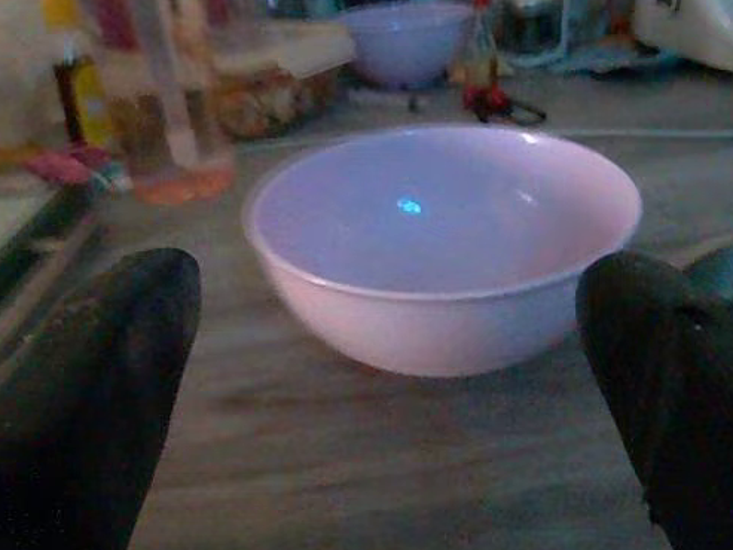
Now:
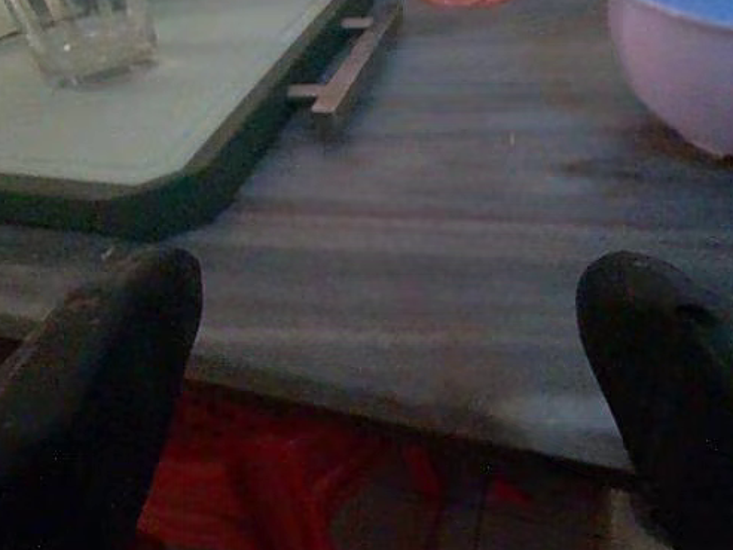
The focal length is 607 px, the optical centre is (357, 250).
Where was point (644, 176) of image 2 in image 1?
[305, 398]
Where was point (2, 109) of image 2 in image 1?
out of view
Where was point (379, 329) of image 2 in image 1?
out of view
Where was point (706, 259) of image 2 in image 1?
[347, 498]
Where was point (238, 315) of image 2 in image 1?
out of view
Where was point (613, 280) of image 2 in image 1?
on the gripper
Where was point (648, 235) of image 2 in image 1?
[296, 477]
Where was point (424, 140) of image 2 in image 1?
hidden
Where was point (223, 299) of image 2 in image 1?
out of view
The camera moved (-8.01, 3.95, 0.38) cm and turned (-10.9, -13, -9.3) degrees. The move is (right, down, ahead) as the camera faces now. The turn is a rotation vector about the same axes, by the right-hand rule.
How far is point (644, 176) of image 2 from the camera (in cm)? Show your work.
Match in image 1: (305, 398)
Lens distortion: small
With the camera's turn undone = (305, 398) rotated by (10.9, 13, 9.3) degrees = (429, 281)
Disparity in x = 429 − 644 = -215 px
Pixels from centre = 429 − 357 = 72 px
Depth = (focal length × move right − pixels from centre × move ahead) ÷ disparity = (607 × (-8.01) − 72 × 0.38) ÷ (-215) = (-4862.07 − 27.36) ÷ (-215) = -4889.43 ÷ (-215) = 22.7 cm
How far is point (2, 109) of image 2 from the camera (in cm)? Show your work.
Match in image 1: out of view, so can't triangulate
Depth by eye ≈ 27.4 cm
